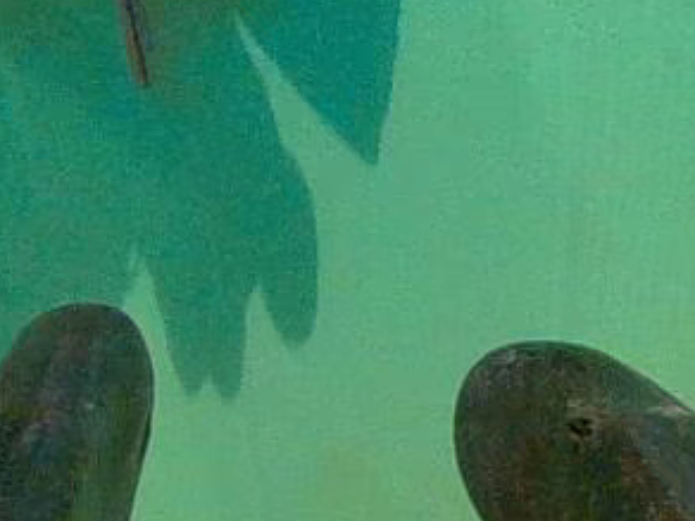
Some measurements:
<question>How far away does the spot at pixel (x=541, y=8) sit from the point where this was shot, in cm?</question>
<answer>20.3</answer>
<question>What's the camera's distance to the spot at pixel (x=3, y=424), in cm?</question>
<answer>7.1</answer>
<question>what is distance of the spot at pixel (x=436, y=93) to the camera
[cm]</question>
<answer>21.1</answer>
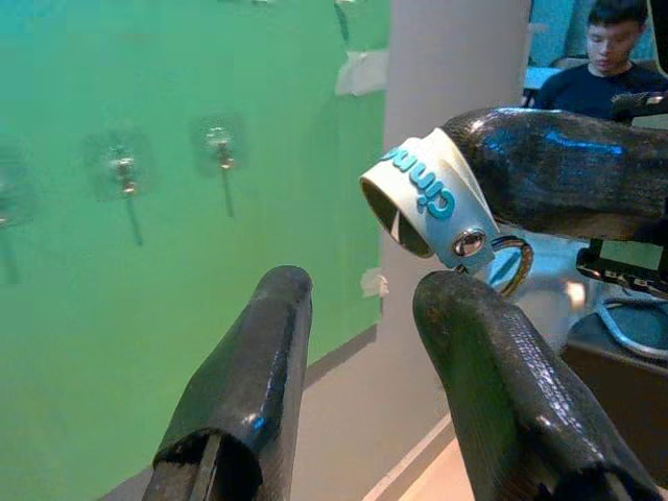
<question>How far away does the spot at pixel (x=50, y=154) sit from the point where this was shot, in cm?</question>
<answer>32.2</answer>
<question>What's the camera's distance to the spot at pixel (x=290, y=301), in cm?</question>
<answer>7.9</answer>
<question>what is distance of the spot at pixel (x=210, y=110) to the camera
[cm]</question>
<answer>40.0</answer>
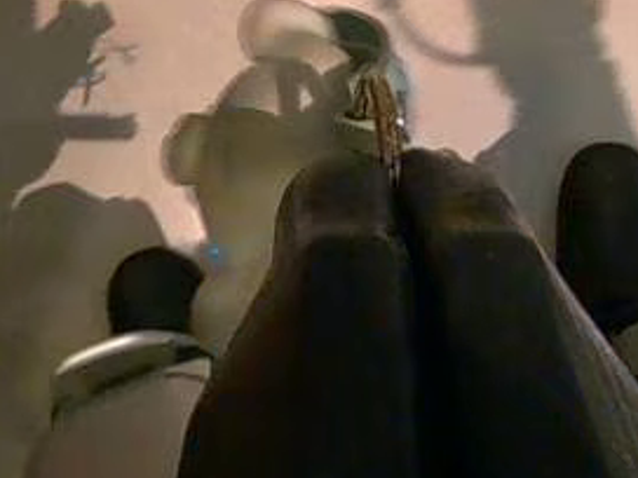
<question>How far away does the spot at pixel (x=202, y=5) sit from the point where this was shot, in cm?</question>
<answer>62.1</answer>
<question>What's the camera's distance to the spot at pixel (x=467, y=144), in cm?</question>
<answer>66.2</answer>
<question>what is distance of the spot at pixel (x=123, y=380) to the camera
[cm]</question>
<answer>30.1</answer>
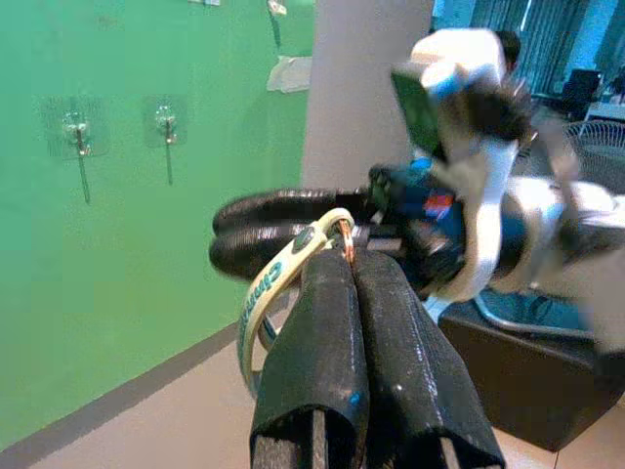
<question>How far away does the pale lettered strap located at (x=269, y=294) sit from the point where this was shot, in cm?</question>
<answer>10.9</answer>
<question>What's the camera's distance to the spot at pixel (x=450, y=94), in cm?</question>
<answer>15.0</answer>
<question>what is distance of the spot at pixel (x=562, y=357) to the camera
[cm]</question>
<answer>98.9</answer>
